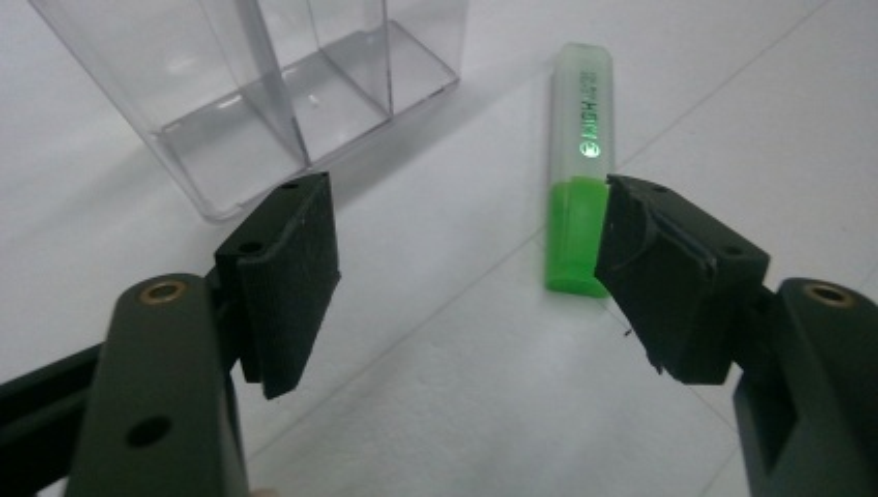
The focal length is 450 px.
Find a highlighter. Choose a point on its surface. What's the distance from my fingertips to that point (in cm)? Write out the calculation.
Where the fingertips would meet: pixel (459, 229), depth ≈ 10.8 cm
Highlighter: pixel (578, 164), depth ≈ 16.9 cm
Forward = object depth - fingertip depth = 16.9 - 10.8 = 6.1 cm
Right of the fingertips ≈ 4.8 cm
Down from the fingertips ≈ -2.7 cm
Distance = √(forward² + right² + down²) = √(6.1² + 4.8² + (-2.7)²) = 8.2 cm
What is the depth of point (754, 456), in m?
0.067
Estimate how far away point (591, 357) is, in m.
0.148
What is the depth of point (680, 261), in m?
0.082
